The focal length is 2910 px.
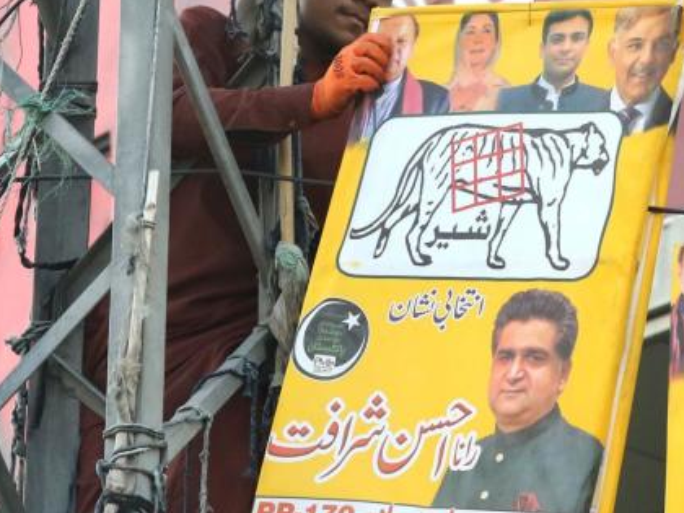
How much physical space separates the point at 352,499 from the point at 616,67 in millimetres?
1654

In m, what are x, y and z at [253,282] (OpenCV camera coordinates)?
(-0.28, 0.08, 9.24)

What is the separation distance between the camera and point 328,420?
874 cm

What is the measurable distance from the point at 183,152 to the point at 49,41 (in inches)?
27.1

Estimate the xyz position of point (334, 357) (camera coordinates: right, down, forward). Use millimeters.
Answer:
(-22, 307, 8863)

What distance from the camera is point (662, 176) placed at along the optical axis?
9033 mm

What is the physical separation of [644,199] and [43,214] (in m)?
1.92

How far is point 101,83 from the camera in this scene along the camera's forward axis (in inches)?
602

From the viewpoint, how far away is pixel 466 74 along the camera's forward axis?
30.5 ft

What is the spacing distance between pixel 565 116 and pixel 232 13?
119 cm

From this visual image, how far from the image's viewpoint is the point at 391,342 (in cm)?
886

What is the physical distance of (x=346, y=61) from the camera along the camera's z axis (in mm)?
9198

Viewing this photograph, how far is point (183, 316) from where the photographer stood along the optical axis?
360 inches

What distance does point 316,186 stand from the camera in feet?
31.6

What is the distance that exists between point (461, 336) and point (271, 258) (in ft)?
2.25

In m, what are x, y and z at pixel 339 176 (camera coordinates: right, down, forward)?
(-0.01, -0.25, 9.23)

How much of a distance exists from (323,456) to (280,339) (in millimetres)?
470

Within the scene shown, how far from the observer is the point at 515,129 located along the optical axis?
918cm
